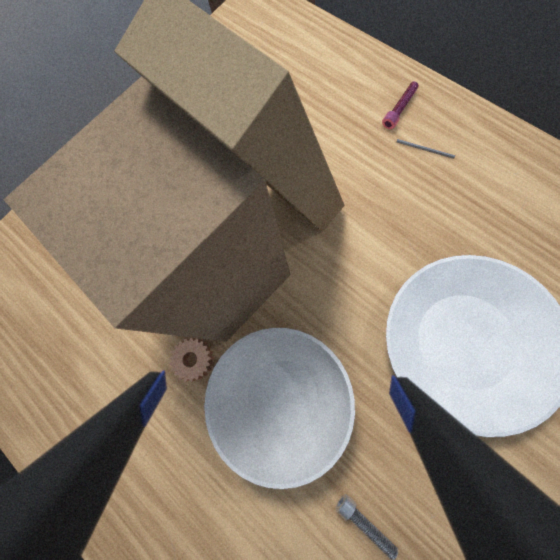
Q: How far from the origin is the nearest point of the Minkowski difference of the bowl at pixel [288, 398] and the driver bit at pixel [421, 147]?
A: 228 mm
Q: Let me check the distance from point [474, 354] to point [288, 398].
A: 169 mm
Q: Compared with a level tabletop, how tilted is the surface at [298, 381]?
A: 1°
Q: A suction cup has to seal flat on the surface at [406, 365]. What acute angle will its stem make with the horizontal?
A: 54°
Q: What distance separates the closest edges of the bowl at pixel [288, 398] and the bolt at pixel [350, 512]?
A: 41 mm
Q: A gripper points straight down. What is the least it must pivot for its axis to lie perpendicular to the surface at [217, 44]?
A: 17°
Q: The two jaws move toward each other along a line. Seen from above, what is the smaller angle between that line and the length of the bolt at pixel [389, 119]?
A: 57°
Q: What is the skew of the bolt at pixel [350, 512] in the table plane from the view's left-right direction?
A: 41°
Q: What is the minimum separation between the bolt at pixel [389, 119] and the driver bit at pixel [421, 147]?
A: 12 mm
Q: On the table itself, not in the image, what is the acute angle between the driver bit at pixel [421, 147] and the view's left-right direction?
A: 23°
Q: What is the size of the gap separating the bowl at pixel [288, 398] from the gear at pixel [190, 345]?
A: 23 mm
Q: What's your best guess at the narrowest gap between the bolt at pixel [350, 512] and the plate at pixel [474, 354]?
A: 93 mm
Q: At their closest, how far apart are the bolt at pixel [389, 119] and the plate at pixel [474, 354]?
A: 153 mm
